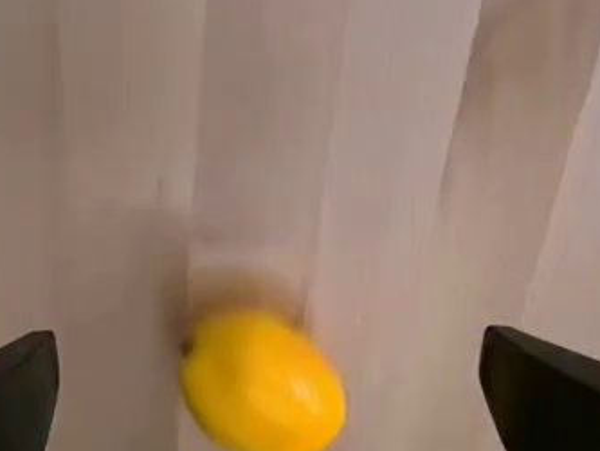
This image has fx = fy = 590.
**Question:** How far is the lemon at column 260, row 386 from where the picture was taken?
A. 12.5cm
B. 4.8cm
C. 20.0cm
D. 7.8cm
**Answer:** C

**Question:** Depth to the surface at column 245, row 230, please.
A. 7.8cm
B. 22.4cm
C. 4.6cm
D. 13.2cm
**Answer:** B

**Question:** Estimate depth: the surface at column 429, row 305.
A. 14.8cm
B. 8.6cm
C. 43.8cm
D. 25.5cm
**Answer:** D

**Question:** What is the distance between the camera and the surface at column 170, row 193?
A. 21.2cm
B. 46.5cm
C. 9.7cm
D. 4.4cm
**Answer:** A

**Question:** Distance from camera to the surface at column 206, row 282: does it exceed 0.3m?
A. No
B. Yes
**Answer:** A

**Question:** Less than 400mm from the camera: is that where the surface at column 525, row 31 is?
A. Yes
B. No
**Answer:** A

